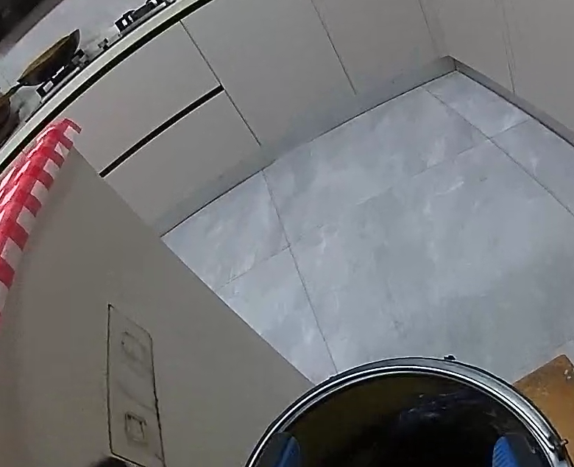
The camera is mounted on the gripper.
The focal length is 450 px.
Prompt: When you look at this photo, can you tell me which of the two, point 402,233 or point 293,233, is positioned farther away from the camera that took it?
Response: point 293,233

Prompt: Judging from the image, how far is point 39,264 from point 483,38 (feet)?
Response: approximately 4.9ft

Prompt: i need the depth for point 149,115
In feet, please.
Response: approximately 5.5ft

Prompt: depth from camera for point 39,264
In feet, please.
Response: approximately 1.3ft

